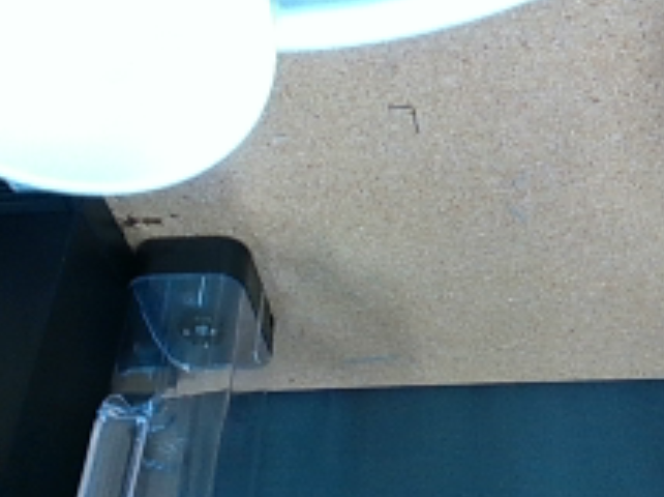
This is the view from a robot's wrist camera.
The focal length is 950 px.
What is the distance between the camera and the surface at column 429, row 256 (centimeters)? about 61.7 centimeters
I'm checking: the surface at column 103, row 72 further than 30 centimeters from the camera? no
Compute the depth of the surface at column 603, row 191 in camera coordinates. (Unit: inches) about 21.8 inches
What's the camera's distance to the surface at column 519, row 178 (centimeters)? about 55.1 centimeters
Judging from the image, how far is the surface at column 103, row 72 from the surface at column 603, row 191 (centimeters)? about 41.5 centimeters
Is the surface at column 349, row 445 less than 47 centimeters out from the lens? no
